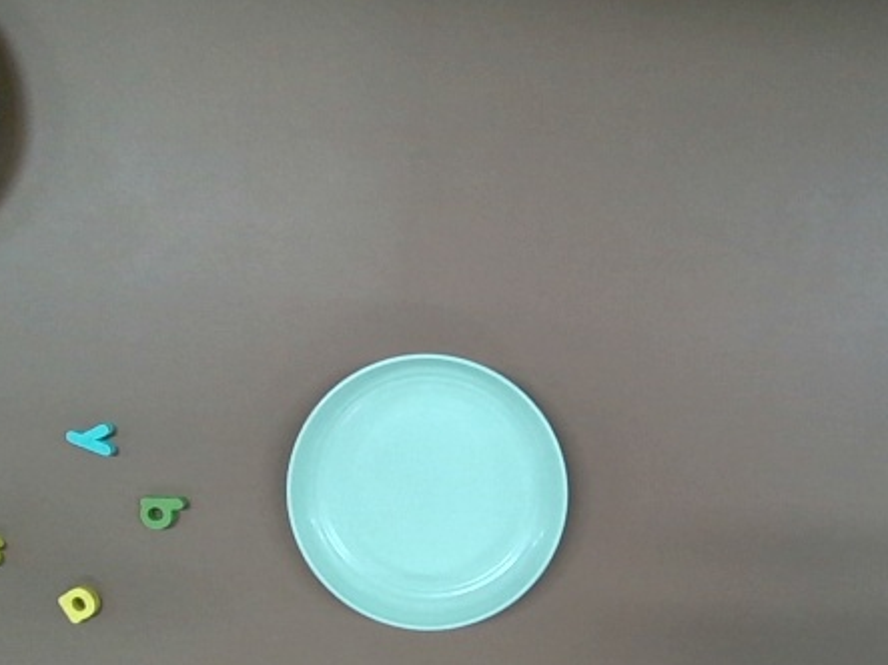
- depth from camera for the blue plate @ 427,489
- 22.3 inches.
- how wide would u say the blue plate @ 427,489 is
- 7.7 inches.
